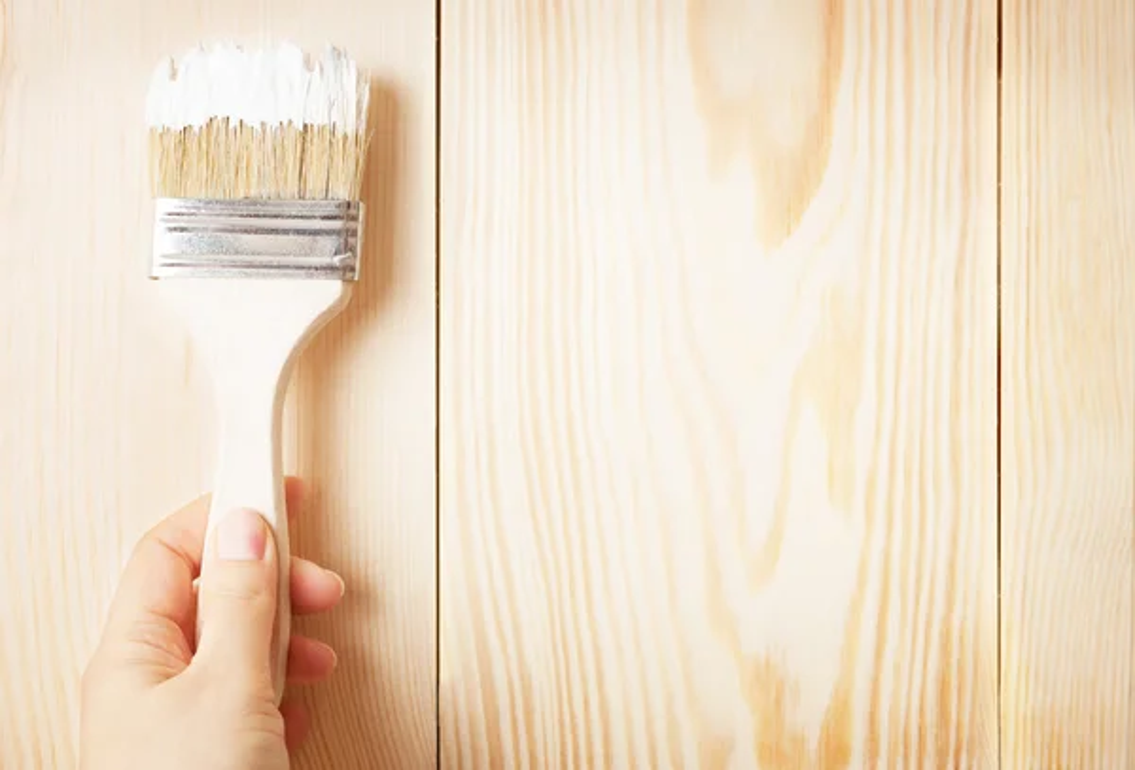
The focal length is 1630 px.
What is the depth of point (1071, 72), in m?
0.545
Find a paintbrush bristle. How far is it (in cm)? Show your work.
Position in the image: (258, 125)
Edges: (148, 125), (366, 125)
Apparent size = 366 − 148 = 218 px
Real size ≈ 6.6 cm
Depth = focal length × real size / apparent size = 1630 × 6.6 / 218 = 49.3 cm
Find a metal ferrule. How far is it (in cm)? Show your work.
Position in the image: (256, 239)
Edges: (154, 239), (362, 239)
Apparent size = 362 − 154 = 208 px
Real size ≈ 6.3 cm
Depth = focal length × real size / apparent size = 1630 × 6.3 / 208 = 49.4 cm
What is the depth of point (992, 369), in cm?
54.2
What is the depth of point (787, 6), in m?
0.541
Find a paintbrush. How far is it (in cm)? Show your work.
Position in the image: (254, 243)
Edges: (260, 50), (277, 697)
Apparent size = √((277 − 260)² + (697 − 50)²) = 647 px
Real size ≈ 19.8 cm
Depth = focal length × real size / apparent size = 1630 × 19.8 / 647 = 49.9 cm
